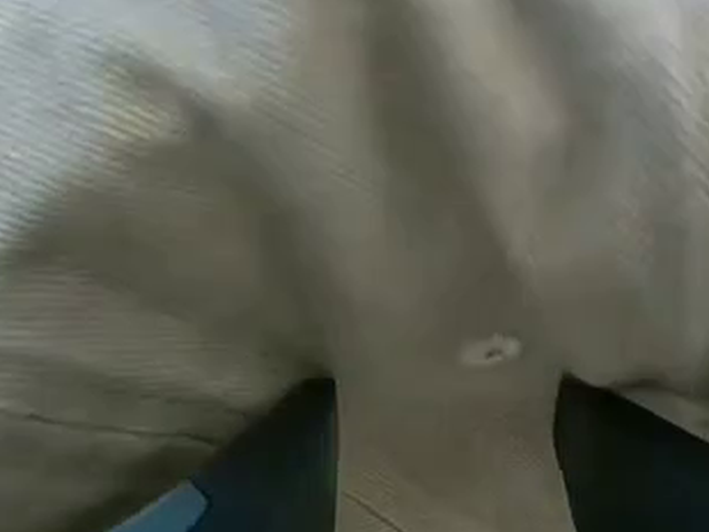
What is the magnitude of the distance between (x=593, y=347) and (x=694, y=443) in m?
0.02

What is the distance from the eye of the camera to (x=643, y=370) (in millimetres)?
100

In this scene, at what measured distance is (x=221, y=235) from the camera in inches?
3.93

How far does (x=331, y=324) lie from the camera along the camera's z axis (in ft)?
0.34

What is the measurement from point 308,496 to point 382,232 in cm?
3.7

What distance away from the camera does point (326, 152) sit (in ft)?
0.32

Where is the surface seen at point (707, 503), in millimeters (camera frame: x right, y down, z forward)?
(33, 22, 67)

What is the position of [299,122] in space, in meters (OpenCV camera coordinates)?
(-0.007, -0.018, 0.096)

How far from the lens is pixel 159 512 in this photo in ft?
0.22

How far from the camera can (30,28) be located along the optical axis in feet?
0.32

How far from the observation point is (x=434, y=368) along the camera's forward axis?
0.11 metres

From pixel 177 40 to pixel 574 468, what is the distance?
2.95 inches

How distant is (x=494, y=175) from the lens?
0.10 meters

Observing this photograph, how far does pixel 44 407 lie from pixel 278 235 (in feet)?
0.13

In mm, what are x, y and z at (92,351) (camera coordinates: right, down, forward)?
(-35, 12, 102)

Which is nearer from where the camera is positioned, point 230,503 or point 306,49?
point 230,503

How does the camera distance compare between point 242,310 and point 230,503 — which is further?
point 242,310

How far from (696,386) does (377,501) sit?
0.05 metres

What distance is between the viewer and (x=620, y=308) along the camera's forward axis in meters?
0.10

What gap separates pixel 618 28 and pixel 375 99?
0.03 meters
